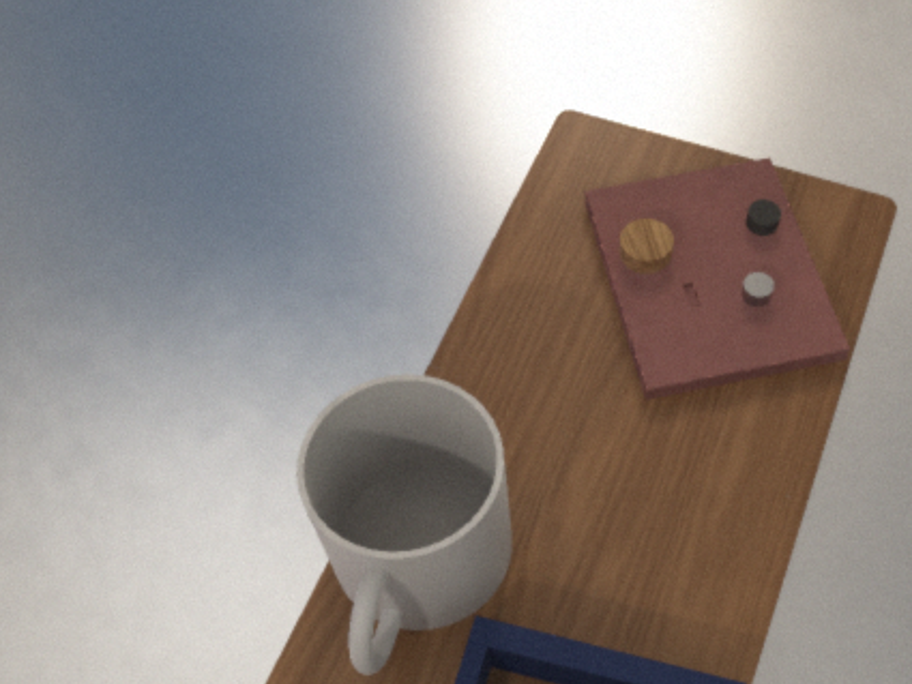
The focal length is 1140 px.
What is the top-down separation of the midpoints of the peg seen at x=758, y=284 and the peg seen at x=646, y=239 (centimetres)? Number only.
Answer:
6.7
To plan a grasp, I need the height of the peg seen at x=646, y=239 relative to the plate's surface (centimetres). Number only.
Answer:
1.2
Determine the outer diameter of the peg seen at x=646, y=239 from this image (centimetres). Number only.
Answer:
3.0
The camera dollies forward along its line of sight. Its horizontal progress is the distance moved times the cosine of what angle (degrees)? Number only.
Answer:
56
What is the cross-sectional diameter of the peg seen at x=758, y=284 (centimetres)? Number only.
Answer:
1.7
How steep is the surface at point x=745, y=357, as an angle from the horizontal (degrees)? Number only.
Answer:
1
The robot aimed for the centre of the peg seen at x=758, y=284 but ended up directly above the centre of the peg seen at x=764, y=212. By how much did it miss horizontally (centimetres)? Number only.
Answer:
5.1
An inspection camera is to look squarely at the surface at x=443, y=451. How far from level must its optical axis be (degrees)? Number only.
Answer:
0
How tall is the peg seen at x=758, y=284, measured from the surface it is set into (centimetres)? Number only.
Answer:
0.9
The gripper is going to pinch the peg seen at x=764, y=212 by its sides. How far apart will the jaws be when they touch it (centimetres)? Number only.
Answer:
1.9
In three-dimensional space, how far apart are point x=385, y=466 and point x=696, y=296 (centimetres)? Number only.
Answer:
19.6
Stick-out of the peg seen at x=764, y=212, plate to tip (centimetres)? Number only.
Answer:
0.9
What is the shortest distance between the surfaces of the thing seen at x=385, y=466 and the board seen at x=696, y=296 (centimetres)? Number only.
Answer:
9.7
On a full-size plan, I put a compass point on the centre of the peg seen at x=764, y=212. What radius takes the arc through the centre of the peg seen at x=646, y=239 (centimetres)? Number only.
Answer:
7.1
